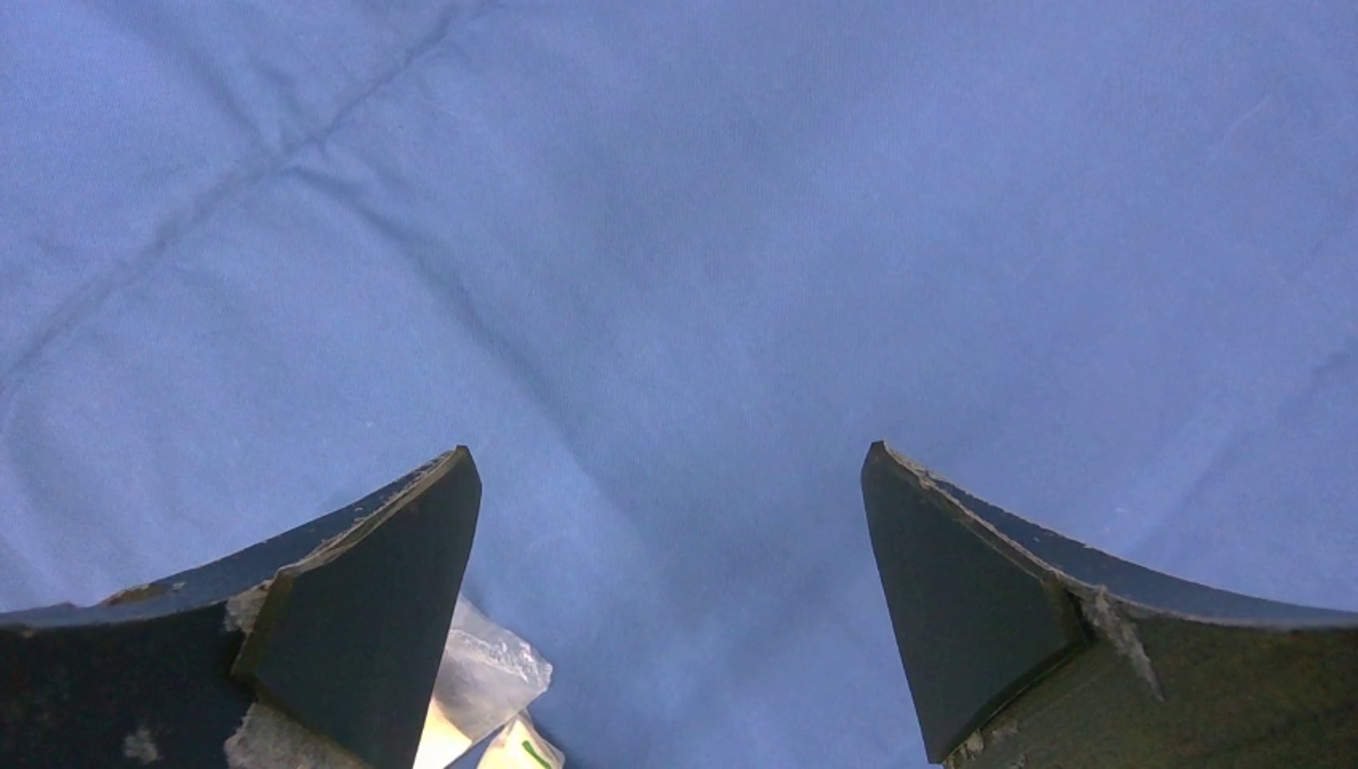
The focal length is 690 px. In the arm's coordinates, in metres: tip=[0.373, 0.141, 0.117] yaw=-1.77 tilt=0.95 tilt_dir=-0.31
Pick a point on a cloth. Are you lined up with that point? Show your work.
Cloth: at (662, 247)
Going straight down, the gripper lands at: (625, 447)
Gap right in the picture ≈ 0.014 m
Gap up in the picture ≈ 0.073 m
Picture right, in the arm's axes = (cos(yaw), sin(yaw)) = (cos(-1.77), sin(-1.77)) = (-0.198, -0.980)
Picture up, in the arm's axes = (-sin(yaw), cos(yaw)) = (0.980, -0.198)
Move = gap right × picture right + gap up × picture up = 0.014 × (-0.198, -0.980) + 0.073 × (0.980, -0.198) = (0.069, -0.028) m
Goal = tip + move = (0.373, 0.141) + (0.069, -0.028) = (0.442, 0.113) m
Distance to move = √(0.069² + (-0.028)²) = 0.074 m
Lined up (within 0.02 m)? 0.074 ≥ 0.02, so no
